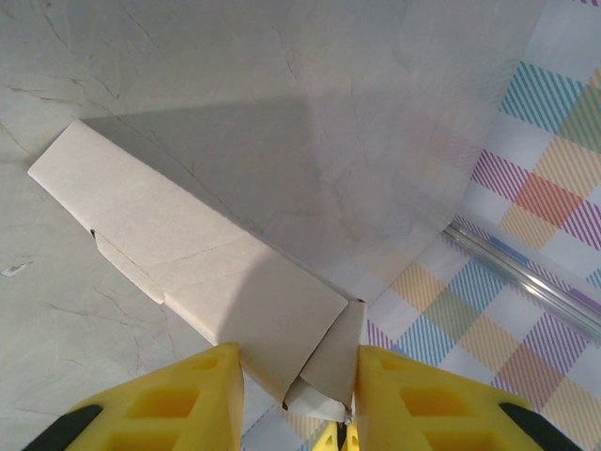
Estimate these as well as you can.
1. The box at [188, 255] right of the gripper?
No.
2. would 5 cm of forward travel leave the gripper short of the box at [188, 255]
No.
